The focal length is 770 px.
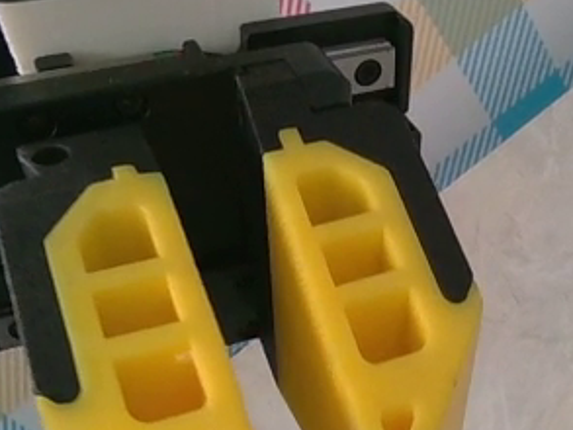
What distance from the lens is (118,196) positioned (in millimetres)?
121

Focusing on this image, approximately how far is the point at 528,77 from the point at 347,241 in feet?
2.48

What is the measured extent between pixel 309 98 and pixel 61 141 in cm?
4.3

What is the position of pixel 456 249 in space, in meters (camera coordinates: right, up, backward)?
(0.027, -0.005, -0.120)

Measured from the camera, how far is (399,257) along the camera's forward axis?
4.66 inches

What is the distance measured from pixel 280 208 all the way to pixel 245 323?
0.05m

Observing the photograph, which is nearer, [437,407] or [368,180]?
[437,407]

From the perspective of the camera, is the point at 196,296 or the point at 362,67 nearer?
the point at 196,296

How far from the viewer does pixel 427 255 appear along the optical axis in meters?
0.12

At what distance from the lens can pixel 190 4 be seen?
153 millimetres

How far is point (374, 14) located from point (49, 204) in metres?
0.08

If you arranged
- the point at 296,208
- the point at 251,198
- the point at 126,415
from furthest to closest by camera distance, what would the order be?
1. the point at 251,198
2. the point at 296,208
3. the point at 126,415

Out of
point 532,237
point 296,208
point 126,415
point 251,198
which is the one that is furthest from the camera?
point 532,237

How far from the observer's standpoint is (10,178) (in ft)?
0.46

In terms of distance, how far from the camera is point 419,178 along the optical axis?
12.8cm

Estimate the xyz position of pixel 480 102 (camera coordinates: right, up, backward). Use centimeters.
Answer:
(20.6, 11.8, -81.6)

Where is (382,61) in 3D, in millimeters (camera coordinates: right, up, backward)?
(20, 32, -164)

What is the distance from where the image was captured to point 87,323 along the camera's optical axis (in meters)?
0.11

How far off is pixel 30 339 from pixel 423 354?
5.5 centimetres

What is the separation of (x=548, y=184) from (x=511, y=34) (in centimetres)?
19.6

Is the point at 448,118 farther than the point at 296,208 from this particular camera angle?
Yes

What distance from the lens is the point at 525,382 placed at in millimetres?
543

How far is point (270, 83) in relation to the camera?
0.458ft
